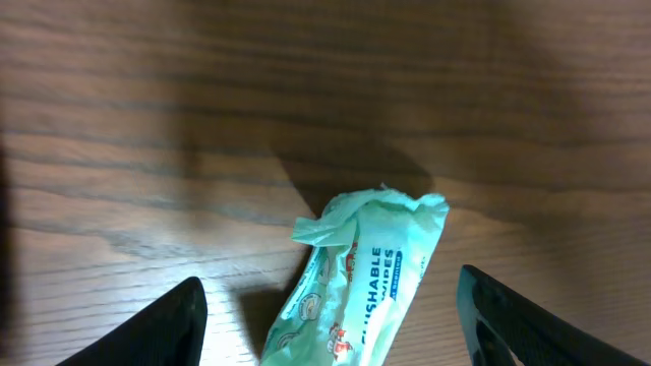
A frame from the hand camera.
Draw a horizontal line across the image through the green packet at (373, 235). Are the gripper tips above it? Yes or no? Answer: No.
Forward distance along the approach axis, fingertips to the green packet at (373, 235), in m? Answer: 0.028
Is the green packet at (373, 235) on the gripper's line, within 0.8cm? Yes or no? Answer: No.
